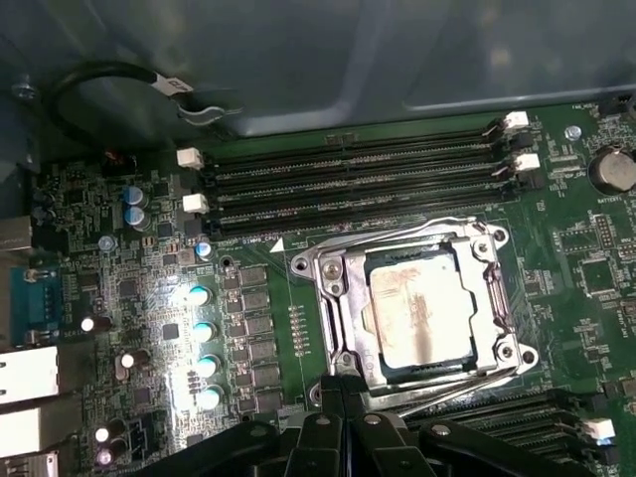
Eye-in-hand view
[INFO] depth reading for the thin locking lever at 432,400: 17cm
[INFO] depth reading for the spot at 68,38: 11cm
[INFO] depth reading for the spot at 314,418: 12cm
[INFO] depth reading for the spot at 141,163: 18cm
